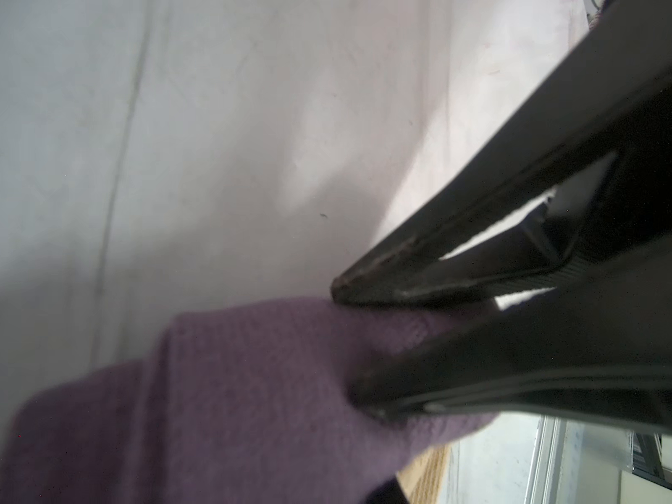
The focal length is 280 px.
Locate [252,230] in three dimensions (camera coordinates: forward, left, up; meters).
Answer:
(0.083, 0.024, 0.006)

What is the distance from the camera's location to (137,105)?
6.7 cm

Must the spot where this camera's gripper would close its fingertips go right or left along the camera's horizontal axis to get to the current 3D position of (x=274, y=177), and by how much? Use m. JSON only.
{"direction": "left", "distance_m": 0.024}

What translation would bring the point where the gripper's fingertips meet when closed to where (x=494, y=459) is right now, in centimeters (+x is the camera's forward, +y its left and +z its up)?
(7.9, -9.5, -7.3)

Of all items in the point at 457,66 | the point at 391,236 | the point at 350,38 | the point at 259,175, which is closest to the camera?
the point at 391,236

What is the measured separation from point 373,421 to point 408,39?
144 millimetres

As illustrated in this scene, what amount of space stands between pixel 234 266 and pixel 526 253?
0.266 ft

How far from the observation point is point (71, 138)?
61 mm

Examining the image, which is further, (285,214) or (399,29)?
(399,29)

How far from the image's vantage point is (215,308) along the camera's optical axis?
0.08m

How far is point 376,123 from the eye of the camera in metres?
0.11

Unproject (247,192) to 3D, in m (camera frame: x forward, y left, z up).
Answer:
(0.082, 0.025, 0.016)

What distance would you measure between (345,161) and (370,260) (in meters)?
0.05

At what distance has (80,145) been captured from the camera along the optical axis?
62mm

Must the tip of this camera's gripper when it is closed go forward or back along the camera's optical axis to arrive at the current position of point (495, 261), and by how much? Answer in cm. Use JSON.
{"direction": "back", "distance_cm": 2.0}

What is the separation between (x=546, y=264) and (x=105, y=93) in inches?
4.45

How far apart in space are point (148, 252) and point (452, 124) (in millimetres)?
148

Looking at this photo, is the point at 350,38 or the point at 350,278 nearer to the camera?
the point at 350,278

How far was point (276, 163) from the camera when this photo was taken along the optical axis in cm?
8.7

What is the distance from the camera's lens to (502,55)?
190mm

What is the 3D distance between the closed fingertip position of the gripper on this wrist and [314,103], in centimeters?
9.7

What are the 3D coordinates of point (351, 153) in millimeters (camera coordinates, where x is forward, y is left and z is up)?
(105, -6, 34)

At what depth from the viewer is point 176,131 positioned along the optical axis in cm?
7.2

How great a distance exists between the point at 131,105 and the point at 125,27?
16 millimetres

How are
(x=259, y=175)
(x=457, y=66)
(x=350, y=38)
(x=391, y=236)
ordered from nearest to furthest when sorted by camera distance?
(x=391, y=236) → (x=259, y=175) → (x=350, y=38) → (x=457, y=66)

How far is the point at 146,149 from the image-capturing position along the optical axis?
0.07 meters

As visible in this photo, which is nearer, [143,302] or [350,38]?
[143,302]
